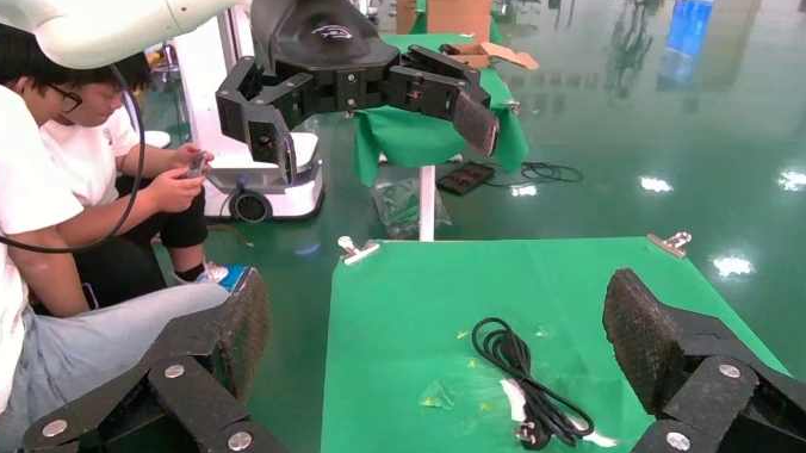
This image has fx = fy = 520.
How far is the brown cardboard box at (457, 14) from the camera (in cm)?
265.0
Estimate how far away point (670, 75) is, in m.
3.93
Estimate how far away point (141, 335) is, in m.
0.98
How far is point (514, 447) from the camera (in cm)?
58.5
